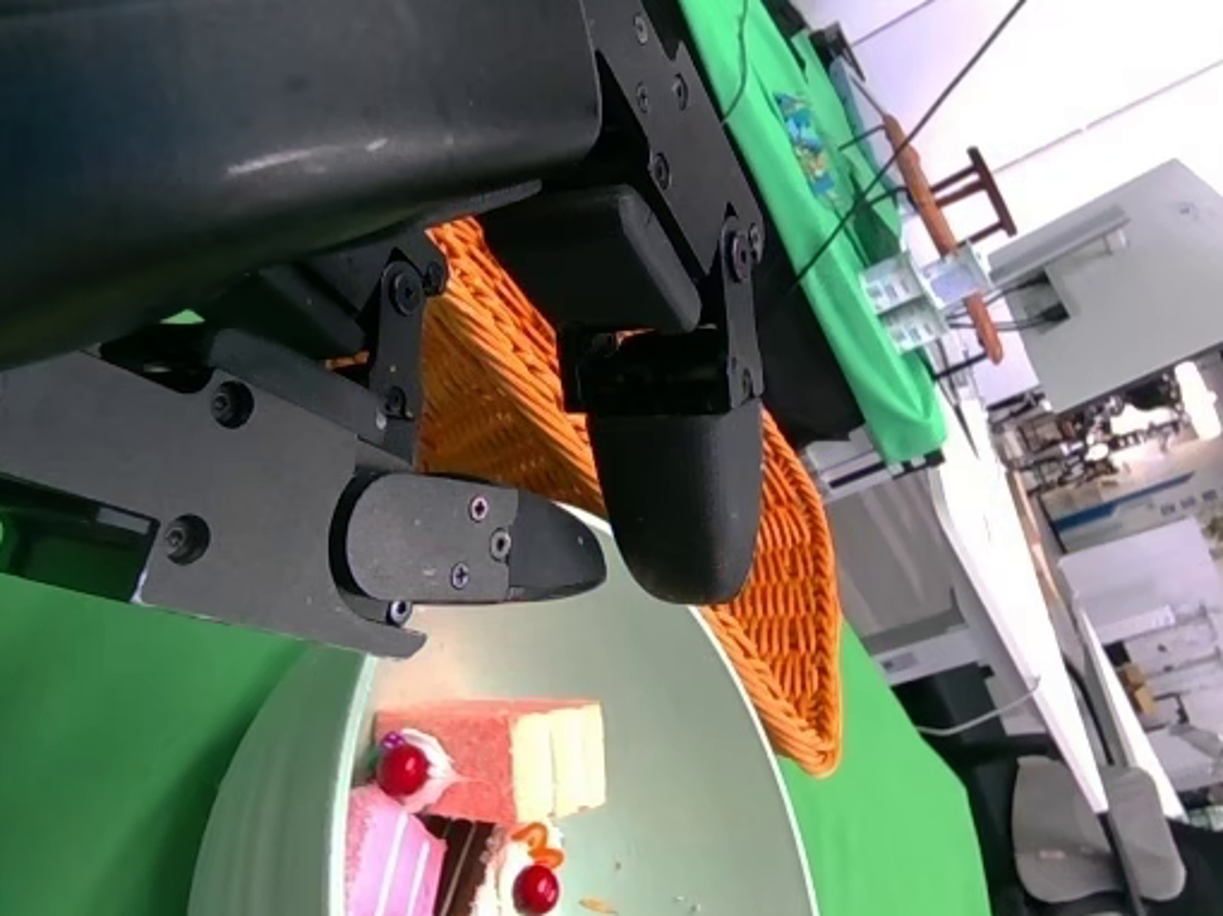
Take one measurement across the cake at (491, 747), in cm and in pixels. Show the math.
Real size ≈ 3.5 cm
Edges: (491, 701), (491, 823)
Size in the image = 823 - 701 = 122 px
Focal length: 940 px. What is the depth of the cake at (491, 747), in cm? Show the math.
Distance from the camera = focal length * real size / size in the image = 940 * 3.5 / 122 = 27.0 cm
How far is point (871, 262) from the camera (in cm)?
107.0
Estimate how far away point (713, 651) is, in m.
0.336
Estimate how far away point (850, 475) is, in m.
1.086
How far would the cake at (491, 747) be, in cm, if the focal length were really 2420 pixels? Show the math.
Distance from the camera = focal length * real size / size in the image = 2420 * 3.5 / 122 = 69.4 cm
